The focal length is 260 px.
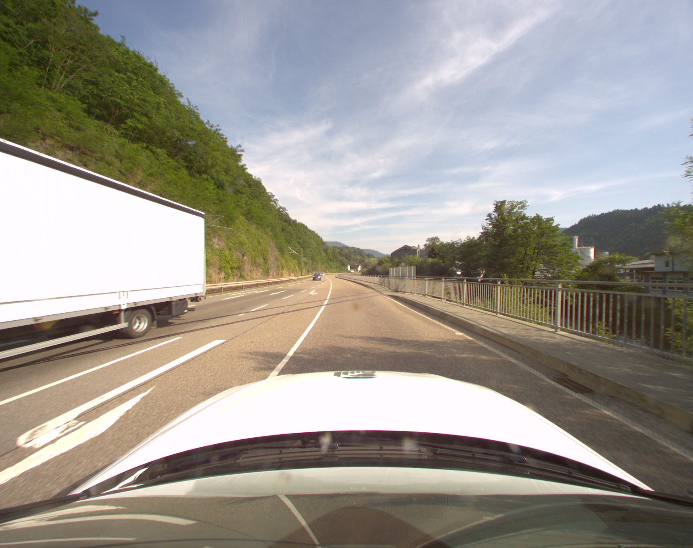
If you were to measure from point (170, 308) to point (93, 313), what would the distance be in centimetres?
252

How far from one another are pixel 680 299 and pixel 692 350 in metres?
0.70

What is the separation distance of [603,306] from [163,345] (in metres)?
9.18

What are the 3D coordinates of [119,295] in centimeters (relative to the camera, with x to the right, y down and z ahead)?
(-519, 52, 581)

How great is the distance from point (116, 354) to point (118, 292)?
1.35 meters

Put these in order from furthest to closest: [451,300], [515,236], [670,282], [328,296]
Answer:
[515,236] > [328,296] > [451,300] > [670,282]

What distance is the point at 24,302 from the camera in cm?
412

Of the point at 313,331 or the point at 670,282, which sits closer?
the point at 670,282

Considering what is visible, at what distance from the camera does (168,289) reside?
732 cm

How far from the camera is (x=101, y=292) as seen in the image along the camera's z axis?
5.37 metres

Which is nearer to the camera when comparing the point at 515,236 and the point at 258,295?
the point at 258,295

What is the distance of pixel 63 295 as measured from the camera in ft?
15.3

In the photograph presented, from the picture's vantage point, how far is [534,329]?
20.4 ft

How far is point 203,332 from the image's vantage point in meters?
7.10

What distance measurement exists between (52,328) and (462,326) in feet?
29.3

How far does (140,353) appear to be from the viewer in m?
5.33

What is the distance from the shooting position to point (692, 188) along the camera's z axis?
13.2ft

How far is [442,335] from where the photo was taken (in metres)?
6.39

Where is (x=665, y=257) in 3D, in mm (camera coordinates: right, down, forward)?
(4674, -213, 3858)

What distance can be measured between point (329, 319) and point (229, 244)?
33.2m

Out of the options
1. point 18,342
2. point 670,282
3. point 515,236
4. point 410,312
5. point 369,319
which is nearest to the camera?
point 670,282

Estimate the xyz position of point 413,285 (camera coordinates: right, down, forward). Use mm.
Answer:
(4304, 914, 18080)

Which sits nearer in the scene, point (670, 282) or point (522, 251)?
point (670, 282)
